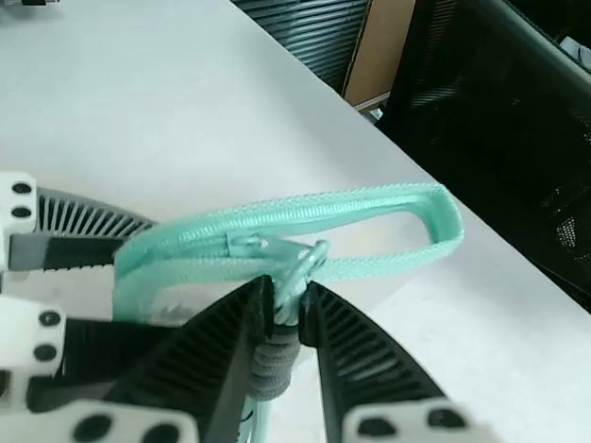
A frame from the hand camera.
So is the spot at x=12, y=89 further from the camera than 20 centimeters, would you say?
yes
Please tell me the depth of the spot at x=231, y=415 as seen from the camera. Give it in cm. Round it.
9 centimeters
Is the spot at x=539, y=282 more distant from the camera than 100 centimeters?
no
Which has more distance from the camera: the spot at x=177, y=414 or the spot at x=102, y=153?
the spot at x=102, y=153
